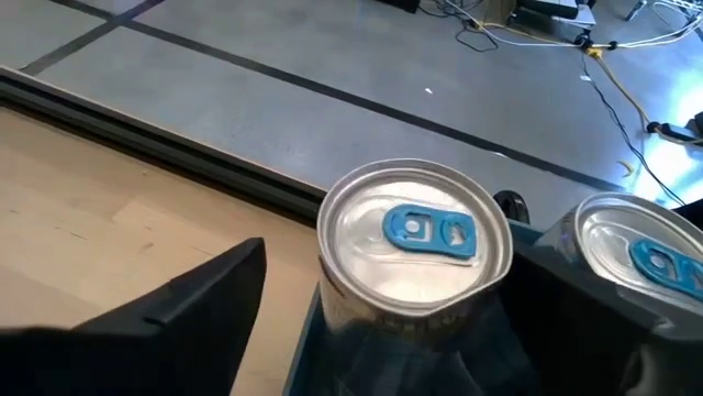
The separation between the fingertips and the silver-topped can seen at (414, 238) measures 0.7 inches.
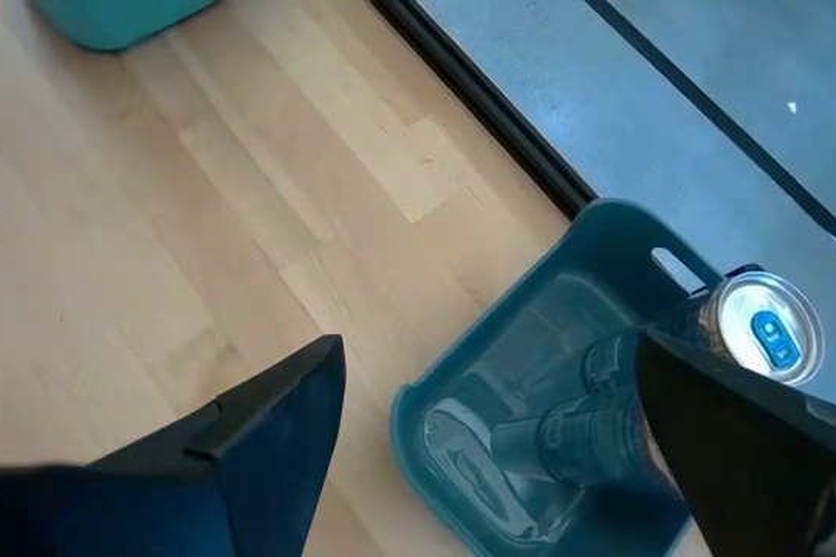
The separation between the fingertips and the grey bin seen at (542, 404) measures 9.2 inches.
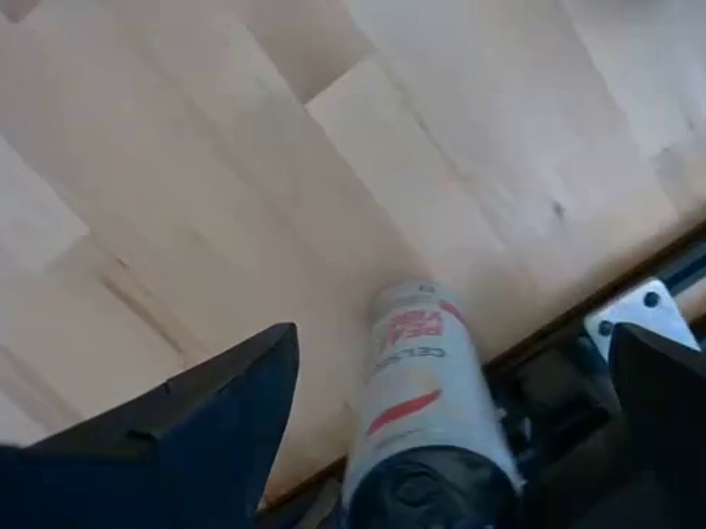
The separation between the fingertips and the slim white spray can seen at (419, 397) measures 2.6 inches.
